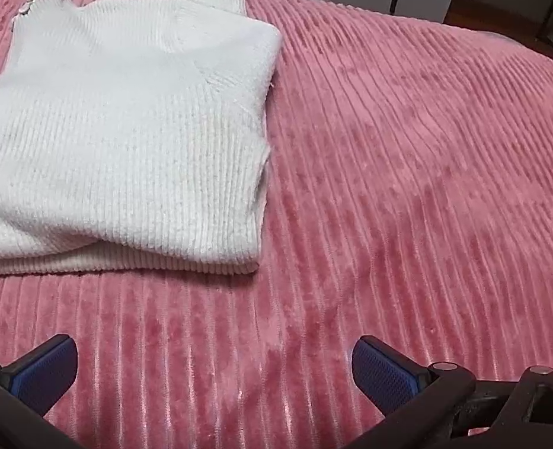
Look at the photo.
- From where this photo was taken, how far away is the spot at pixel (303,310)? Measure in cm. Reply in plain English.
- Close to 24.6 cm.
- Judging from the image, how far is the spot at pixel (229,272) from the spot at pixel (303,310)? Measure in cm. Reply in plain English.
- I'd say 4.7 cm.
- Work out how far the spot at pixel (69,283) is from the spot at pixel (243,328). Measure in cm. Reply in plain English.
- My estimate is 10.5 cm.
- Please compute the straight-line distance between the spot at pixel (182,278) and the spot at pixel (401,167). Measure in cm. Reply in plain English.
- Close to 17.8 cm.
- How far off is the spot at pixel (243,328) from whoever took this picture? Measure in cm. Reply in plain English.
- Its depth is about 23.6 cm.
